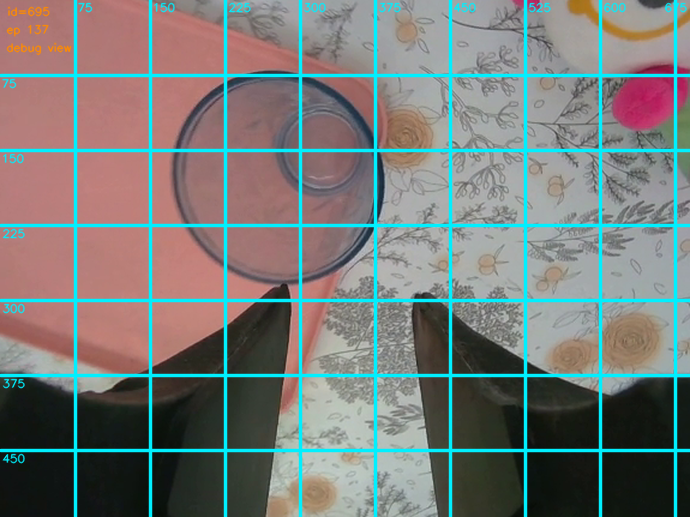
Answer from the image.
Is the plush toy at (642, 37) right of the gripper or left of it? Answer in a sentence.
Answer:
Compared with the jaws, the plush toy at (642, 37) is off to the right.
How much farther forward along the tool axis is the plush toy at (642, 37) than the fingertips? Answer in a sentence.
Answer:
The along-axis distance from the fingertips to the plush toy at (642, 37) works out to 5.4 inches.
